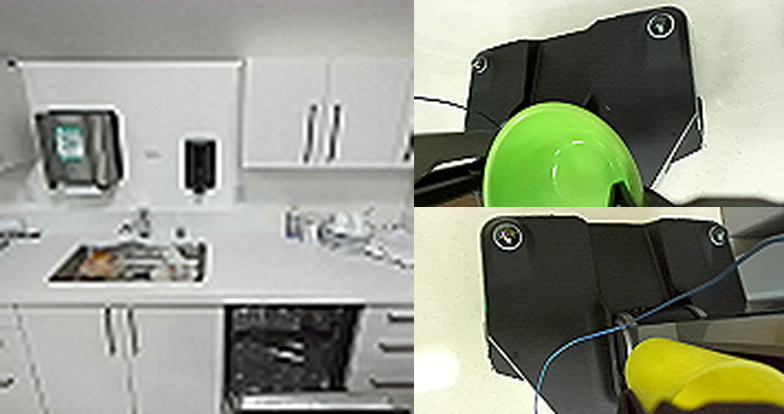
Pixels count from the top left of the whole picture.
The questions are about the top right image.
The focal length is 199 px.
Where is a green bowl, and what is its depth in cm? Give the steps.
Position in the image: (558, 159)
Endpoints: (489, 154), (630, 154)
Size in pixels = 630 - 489 = 141 px
Actual size ≈ 11.1 cm
Depth = focal length × actual size / size in pixels = 199 × 11.1 / 141 = 15.7 cm
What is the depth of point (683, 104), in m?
0.390
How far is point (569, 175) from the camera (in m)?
0.173
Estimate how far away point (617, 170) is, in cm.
15.7
